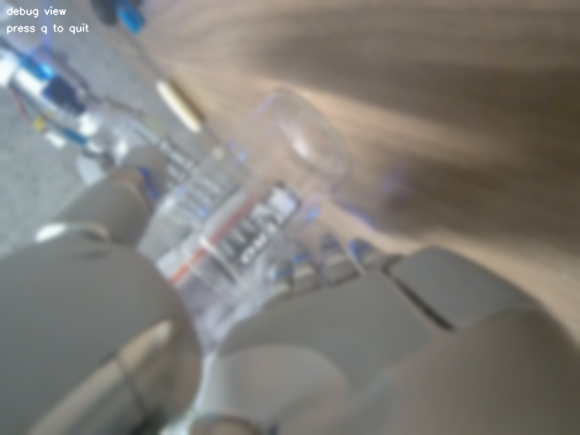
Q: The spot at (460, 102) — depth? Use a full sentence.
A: Seen from the camera, the spot at (460, 102) lies at a depth of 3 inches.
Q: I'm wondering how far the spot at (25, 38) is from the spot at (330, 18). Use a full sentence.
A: Between the spot at (330, 18) and the spot at (25, 38), the distance is 16 inches.
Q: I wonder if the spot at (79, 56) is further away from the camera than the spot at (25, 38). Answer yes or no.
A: Yes.
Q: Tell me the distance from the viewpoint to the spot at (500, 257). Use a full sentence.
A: The estimated depth of the spot at (500, 257) from the camera is 5 inches.
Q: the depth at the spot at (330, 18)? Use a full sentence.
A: The spot at (330, 18) lies at roughly 4 inches from the camera.
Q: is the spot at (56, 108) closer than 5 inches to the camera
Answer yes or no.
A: No.
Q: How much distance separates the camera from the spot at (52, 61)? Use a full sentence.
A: From the viewpoint of this photo, the spot at (52, 61) is 13 inches away.
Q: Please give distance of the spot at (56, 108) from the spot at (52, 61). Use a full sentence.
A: The distance of the spot at (56, 108) from the spot at (52, 61) is about 2 inches.
